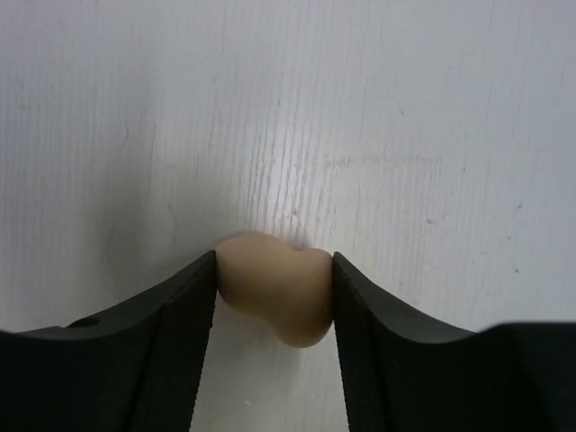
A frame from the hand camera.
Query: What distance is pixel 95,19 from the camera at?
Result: about 133 millimeters
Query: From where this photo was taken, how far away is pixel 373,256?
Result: about 175 millimeters
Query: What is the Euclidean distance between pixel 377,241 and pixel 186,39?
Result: about 124 millimeters
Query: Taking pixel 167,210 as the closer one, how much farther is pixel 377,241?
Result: about 28 millimeters
